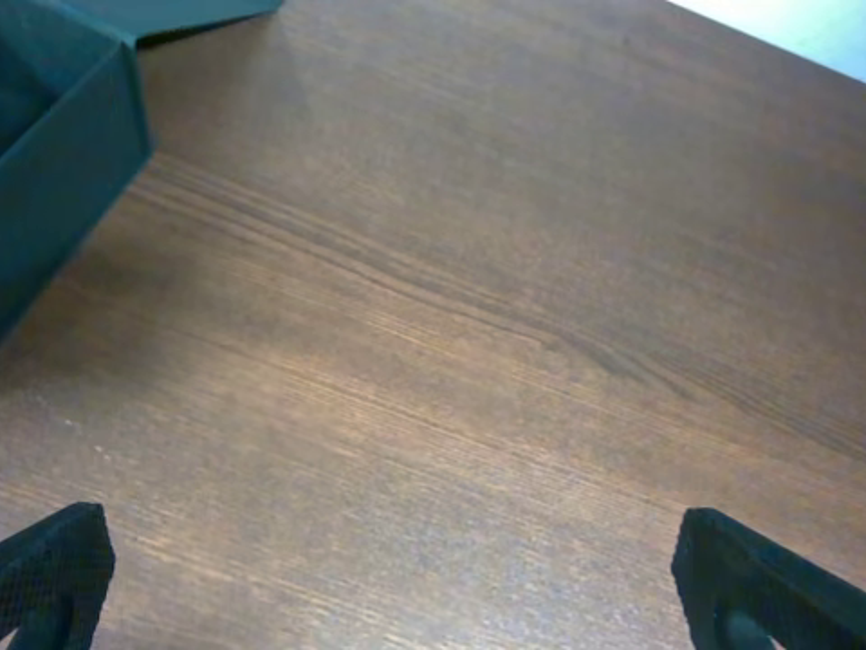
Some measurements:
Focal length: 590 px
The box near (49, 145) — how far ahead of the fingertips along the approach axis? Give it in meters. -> 0.204 meters.
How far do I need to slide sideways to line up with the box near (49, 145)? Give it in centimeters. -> Left: 15.9 centimeters.
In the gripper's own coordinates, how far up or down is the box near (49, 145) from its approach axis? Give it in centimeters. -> Up: 3.5 centimeters.
